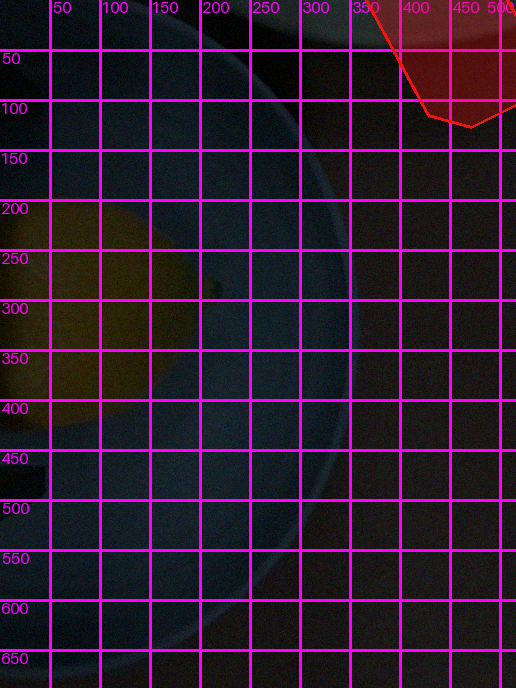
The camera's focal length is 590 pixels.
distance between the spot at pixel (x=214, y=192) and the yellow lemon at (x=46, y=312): 7 cm
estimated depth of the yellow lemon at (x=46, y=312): 13 cm
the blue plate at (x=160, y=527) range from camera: 18 cm
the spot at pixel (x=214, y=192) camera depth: 18 cm
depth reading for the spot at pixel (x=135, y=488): 18 cm
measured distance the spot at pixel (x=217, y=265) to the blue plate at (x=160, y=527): 8 cm
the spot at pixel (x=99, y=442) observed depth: 18 cm
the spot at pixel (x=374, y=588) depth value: 18 cm
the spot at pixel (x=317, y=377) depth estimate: 16 cm
